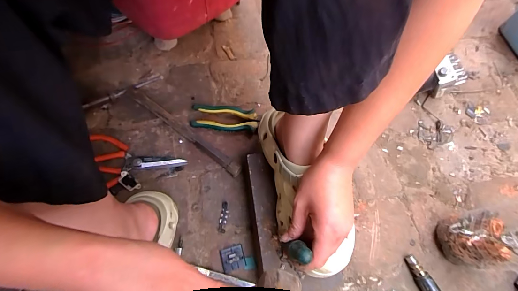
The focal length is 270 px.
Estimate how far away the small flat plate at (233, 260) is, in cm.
44.7
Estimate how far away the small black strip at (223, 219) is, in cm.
47.3
